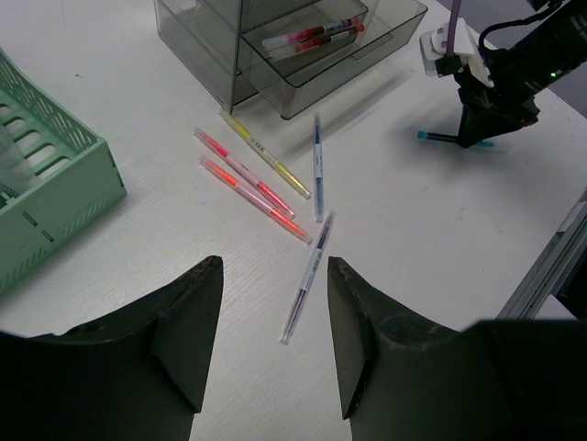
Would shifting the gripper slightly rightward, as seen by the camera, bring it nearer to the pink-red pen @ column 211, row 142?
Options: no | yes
no

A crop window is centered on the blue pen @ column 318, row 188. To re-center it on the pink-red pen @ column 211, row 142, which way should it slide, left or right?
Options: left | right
left

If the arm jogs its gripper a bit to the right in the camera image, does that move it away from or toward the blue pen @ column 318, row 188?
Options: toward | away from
toward

